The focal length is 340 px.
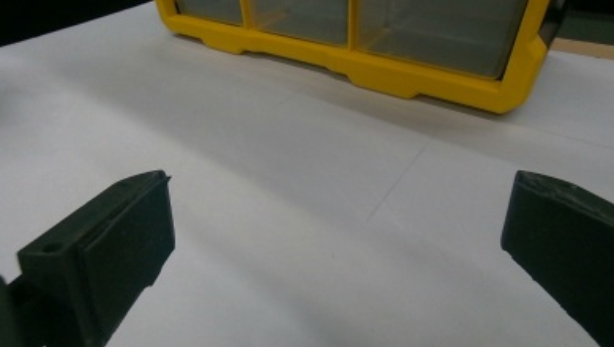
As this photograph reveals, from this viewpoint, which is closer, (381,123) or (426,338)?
(426,338)

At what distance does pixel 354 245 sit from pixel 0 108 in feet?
1.10

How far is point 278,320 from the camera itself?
14.5cm

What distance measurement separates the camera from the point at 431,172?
0.685 feet

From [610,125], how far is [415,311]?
0.677 ft

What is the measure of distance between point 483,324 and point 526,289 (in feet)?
0.09

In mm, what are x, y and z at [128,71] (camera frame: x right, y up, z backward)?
(-182, 104, -350)

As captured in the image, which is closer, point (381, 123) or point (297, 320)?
point (297, 320)

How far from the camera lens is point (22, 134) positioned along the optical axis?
26.9 centimetres

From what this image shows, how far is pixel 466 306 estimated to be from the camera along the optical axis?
145 mm

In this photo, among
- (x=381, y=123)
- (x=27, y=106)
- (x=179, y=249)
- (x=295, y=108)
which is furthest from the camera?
(x=27, y=106)

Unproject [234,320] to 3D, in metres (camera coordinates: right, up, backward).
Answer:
(-0.031, -0.063, -0.146)

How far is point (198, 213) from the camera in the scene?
0.638 ft

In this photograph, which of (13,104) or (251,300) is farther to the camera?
(13,104)

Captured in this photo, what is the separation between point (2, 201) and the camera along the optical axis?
0.21m

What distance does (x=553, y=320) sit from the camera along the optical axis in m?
0.14

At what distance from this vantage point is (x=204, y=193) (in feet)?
0.68

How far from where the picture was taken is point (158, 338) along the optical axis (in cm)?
14.2

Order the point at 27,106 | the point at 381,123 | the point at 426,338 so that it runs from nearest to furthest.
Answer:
the point at 426,338 < the point at 381,123 < the point at 27,106

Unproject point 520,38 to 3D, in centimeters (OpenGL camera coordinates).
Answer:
(12.7, 8.1, -20.3)

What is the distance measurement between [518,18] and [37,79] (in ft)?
1.39

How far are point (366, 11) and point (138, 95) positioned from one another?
21.1cm
